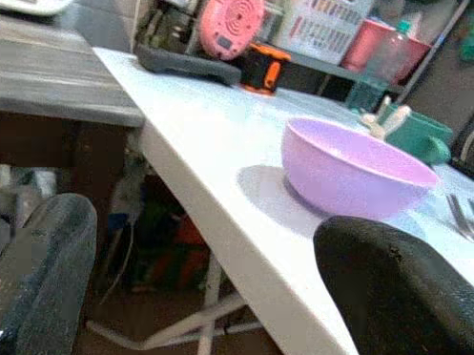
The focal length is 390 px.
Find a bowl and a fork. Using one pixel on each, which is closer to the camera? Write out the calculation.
Bowl: pixel (343, 171), depth ≈ 31.0 cm
Fork: pixel (463, 225), depth ≈ 45.1 cm
Comparison: 31.0 < 45.1
Answer: bowl
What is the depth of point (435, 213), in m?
0.478
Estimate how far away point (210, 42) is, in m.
0.749
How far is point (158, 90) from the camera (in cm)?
58.2
